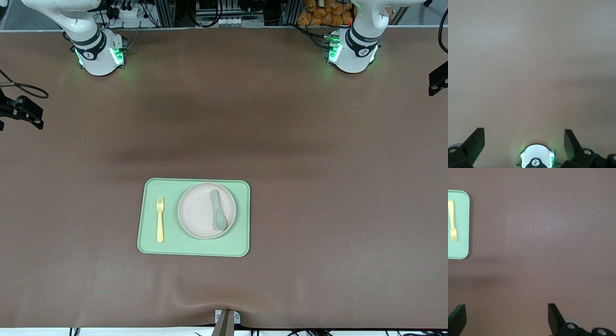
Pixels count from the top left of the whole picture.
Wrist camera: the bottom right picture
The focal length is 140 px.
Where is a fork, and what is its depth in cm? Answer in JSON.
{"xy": [452, 220], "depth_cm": 54.2}
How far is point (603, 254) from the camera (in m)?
0.566
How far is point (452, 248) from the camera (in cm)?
55.7
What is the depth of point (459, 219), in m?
0.545
